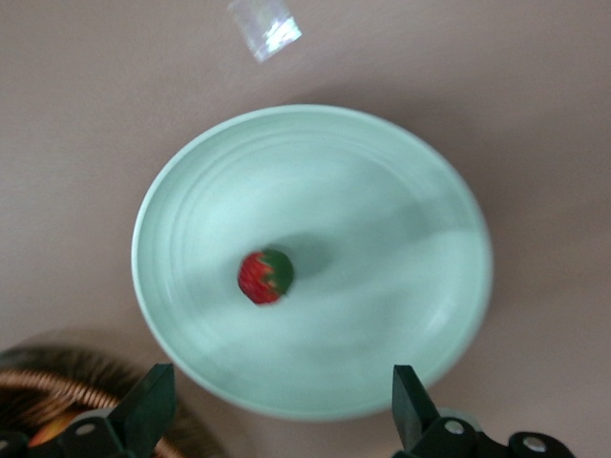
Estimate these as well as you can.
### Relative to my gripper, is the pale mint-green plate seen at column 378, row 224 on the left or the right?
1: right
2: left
1

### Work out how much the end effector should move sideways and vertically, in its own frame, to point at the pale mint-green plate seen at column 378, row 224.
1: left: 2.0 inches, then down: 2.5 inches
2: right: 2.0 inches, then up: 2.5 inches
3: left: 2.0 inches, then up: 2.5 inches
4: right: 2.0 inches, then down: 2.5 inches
2

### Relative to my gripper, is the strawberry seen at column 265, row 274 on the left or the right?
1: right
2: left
2

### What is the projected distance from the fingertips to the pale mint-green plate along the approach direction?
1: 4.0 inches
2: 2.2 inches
2

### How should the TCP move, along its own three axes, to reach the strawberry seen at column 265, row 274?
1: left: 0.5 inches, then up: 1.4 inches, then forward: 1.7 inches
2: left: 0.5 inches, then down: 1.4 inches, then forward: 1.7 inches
1

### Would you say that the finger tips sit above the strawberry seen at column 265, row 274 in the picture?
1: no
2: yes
1

